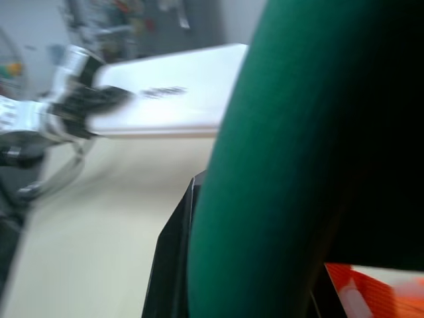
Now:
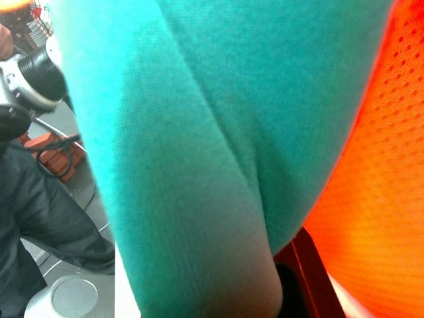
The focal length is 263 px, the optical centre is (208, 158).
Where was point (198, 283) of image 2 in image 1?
out of view
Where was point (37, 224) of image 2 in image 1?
out of view
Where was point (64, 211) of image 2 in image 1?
out of view
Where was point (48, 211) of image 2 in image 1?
out of view
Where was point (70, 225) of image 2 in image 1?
out of view
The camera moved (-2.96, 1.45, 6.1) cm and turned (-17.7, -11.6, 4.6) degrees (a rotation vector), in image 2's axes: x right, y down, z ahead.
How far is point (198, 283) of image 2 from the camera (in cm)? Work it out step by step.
Same point in image 1: out of view, so can't triangulate
Depth ≈ 5.2 cm
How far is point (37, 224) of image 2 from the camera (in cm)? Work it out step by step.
Same point in image 1: out of view, so can't triangulate
Depth ≈ 68.6 cm
